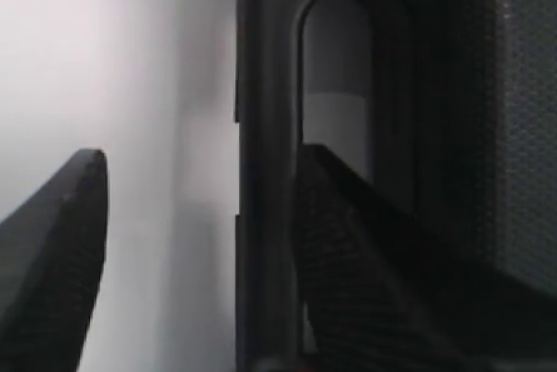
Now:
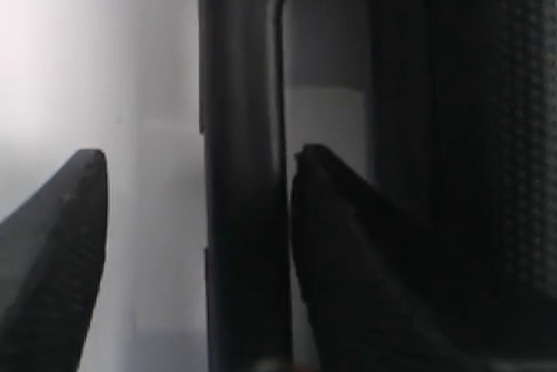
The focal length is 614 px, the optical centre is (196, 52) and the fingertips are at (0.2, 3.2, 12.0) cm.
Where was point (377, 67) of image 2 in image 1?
[378, 77]
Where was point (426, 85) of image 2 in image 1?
[414, 91]
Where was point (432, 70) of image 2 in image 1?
[419, 78]
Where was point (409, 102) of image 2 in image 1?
[402, 104]
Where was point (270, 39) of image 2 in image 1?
[294, 52]
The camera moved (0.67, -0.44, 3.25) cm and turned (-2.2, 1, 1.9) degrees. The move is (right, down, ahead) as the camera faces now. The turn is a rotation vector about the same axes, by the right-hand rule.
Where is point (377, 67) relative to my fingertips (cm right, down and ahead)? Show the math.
Match in image 1: (378, 77)
Lens distortion: small
With the camera's turn undone = (378, 77) rotated by (2.2, -1, -1.9) degrees = (367, 48)
Disparity in y = 48 − 67 = -19 px
Pixels from centre = 48 − 52 = -4 px
Depth = (focal length × move down − pixels from centre × move ahead) ÷ disparity = (614 × (-0.44) − (-4) × 3.25) ÷ (-19) = (-270.16 − (-13)) ÷ (-19) = -257.16 ÷ (-19) = 13.5 cm
Right of the camera = (x − centre x) × depth ÷ focal length = (377 − 196) × 13.5 ÷ 614 = 4.0 cm
Down from the camera = (y − centre y) × depth ÷ focal length = (67 − 52) × 13.5 ÷ 614 = 0.3 cm
From the fingertips = (right, down, depth) − fingertips = (4.0, 0.3, 13.5) − (0.2, 3.2, 12.0) = (3.8, -2.9, 1.5) cm
If I closed now, would that point be between the fingertips? no
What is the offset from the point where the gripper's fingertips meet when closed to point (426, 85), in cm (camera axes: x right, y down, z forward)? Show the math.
Match in image 1: (414, 91)
Lens distortion: small
With the camera's turn undone = (414, 91) rotated by (2.2, -1, -1.9) degrees = (402, 60)
Disparity in y = 60 − 85 = -25 px
Pixels from centre = 60 − 52 = 8 px
Depth = (focal length × move down − pixels from centre × move ahead) ÷ disparity = (614 × (-0.44) − 8 × 3.25) ÷ (-25) = (-270.16 − 26) ÷ (-25) = -296.16 ÷ (-25) = 11.8 cm
Right of the camera = (x − centre x) × depth ÷ focal length = (426 − 196) × 11.8 ÷ 614 = 4.4 cm
Down from the camera = (y − centre y) × depth ÷ focal length = (85 − 52) × 11.8 ÷ 614 = 0.6 cm
From the fingertips = (right, down, depth) − fingertips = (4.4, 0.6, 11.8) − (0.2, 3.2, 12.0) = (4.2, -2.6, -0.2) cm
If I closed now, would that point be between the fingertips? no
